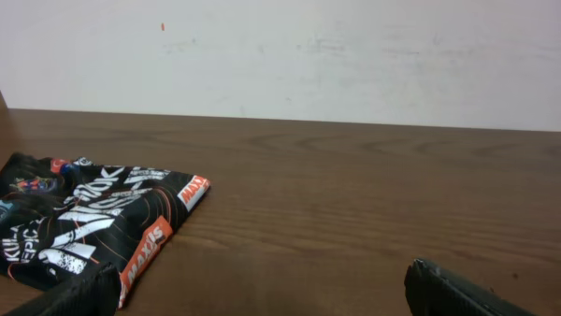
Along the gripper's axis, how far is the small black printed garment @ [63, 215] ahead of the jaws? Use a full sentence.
The forward distance from the fingertips along the tool axis to the small black printed garment is 6.4 in.
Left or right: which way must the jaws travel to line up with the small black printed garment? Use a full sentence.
In the photo, the small black printed garment is found to the left of the gripper.
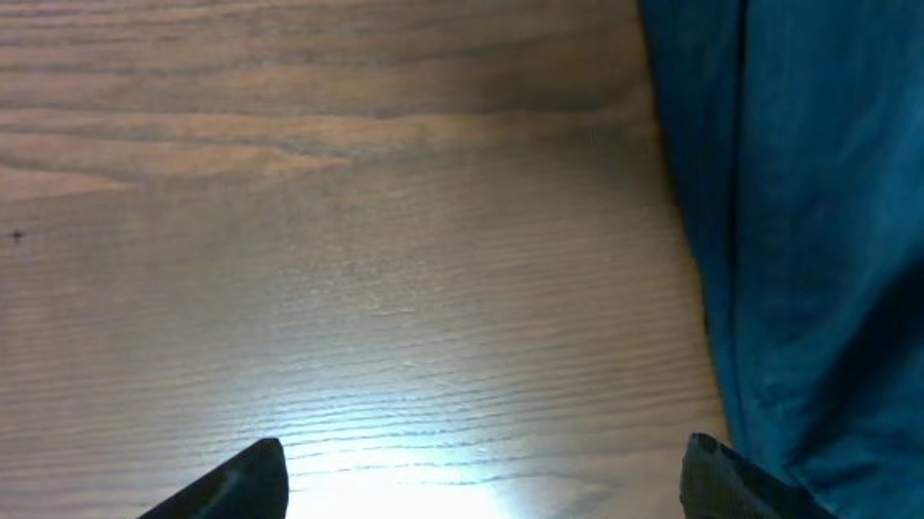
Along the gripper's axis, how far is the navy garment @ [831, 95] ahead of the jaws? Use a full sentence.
The forward distance from the fingertips along the tool axis to the navy garment is 7.9 in.
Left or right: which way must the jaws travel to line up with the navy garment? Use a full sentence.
In the photo, the navy garment is found to the right of the gripper.
